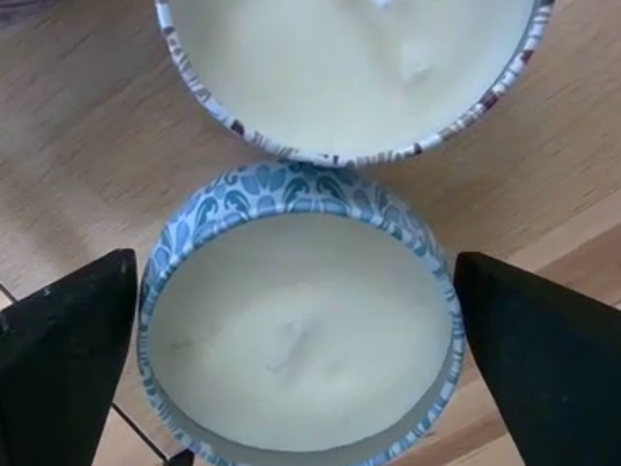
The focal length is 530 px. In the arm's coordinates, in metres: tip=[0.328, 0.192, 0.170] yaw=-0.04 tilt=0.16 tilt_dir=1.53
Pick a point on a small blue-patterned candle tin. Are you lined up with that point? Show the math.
Small blue-patterned candle tin: at (293, 322)
Spot straight below the gripper: (297, 284)
Error right in the picture ≈ -0.002 m
Error up in the picture ≈ -0.002 m
Picture right, in the arm's axes = (cos(yaw), sin(yaw)) = (cos(-0.04), sin(-0.04)) = (0.999, -0.040)
Picture up, in the arm's axes = (-sin(yaw), cos(yaw)) = (0.040, 0.999)
Move = error right * picture right + error up * picture up = -0.002 * (0.999, -0.040) + (-0.002) * (0.040, 0.999) = (-0.002, -0.002) m
Goal = tip + move = (0.328, 0.192) + (-0.002, -0.002) = (0.326, 0.190) m
Length of the move = sqrt((-0.002)^2 + (-0.002)^2) = 0.003 m
Lined up (within 0.02 m)? 0.003 < 0.02, so yes
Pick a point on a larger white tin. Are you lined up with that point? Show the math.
Larger white tin: at (356, 17)
Spot straight below the gripper: (297, 284)
Error right in the picture ≈ 0.007 m
Error up in the picture ≈ 0.051 m
Picture right, in the arm's axes = (cos(yaw), sin(yaw)) = (cos(-0.04), sin(-0.04)) = (0.999, -0.040)
Picture up, in the arm's axes = (-sin(yaw), cos(yaw)) = (0.040, 0.999)
Move = error right * picture right + error up * picture up = 0.007 * (0.999, -0.040) + 0.051 * (0.040, 0.999) = (0.009, 0.051) m
Goal = tip + move = (0.328, 0.192) + (0.009, 0.051) = (0.337, 0.243) m
Length of the move = sqrt(0.009^2 + 0.051^2) = 0.052 m
Lined up (within 0.02 m)? 0.052 >= 0.02, so no
